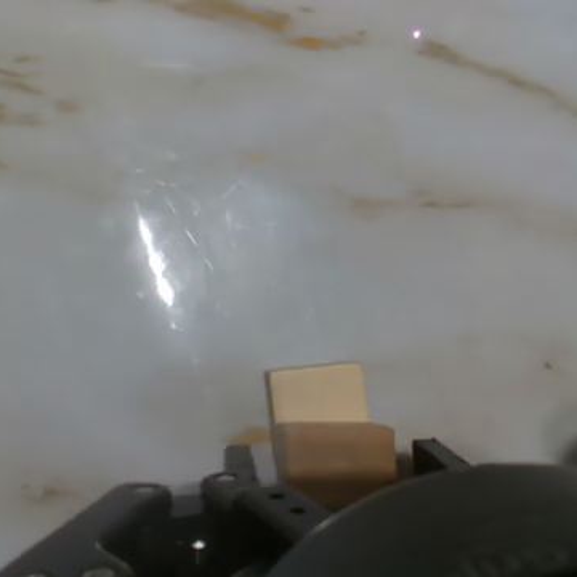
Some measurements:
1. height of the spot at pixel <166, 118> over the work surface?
0.000 meters
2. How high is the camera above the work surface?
0.259 meters
